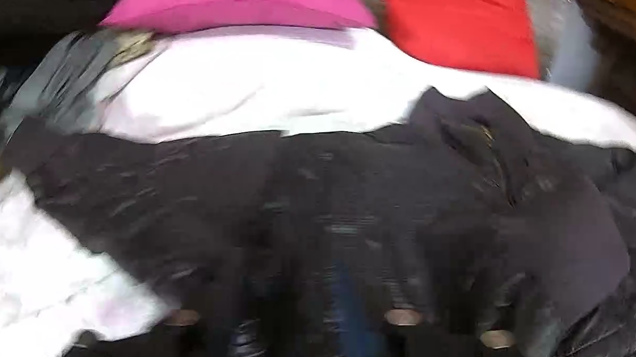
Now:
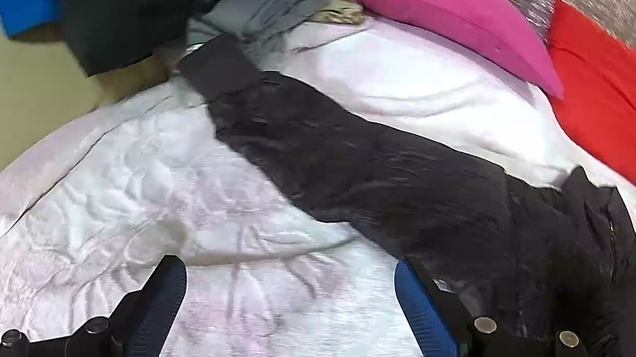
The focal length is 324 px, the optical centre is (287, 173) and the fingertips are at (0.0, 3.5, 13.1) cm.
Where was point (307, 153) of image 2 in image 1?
[90, 198]
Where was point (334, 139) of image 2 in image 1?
[113, 176]
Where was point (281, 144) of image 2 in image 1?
[74, 197]
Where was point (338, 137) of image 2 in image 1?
[117, 172]
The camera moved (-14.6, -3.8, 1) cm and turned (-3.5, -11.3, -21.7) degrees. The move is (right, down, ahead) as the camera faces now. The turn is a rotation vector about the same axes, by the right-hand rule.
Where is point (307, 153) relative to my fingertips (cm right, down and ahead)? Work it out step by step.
In image 1: (90, 198)
Lens distortion: too large to triangulate
Depth ~ 29.0 cm
Right of the camera = (x - centre x) * depth / focal length = (307 - 287) * 29.0 / 324 = 1.8 cm
Down from the camera = (y - centre y) * depth / focal length = (153 - 173) * 29.0 / 324 = -1.8 cm
Offset = (right, down, depth) - fingertips = (1.8, -1.8, 29.0) - (0.0, 3.5, 13.1) = (1.8, -5.3, 15.9) cm
Would closing now pinch that exact spot? no
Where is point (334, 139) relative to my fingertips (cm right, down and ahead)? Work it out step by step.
In image 1: (113, 176)
Lens distortion: too large to triangulate
Depth ~ 30.0 cm
Right of the camera = (x - centre x) * depth / focal length = (334 - 287) * 30.0 / 324 = 4.4 cm
Down from the camera = (y - centre y) * depth / focal length = (139 - 173) * 30.0 / 324 = -3.1 cm
Offset = (right, down, depth) - fingertips = (4.4, -3.1, 30.0) - (0.0, 3.5, 13.1) = (4.4, -6.6, 16.9) cm
Would closing now pinch that exact spot? no
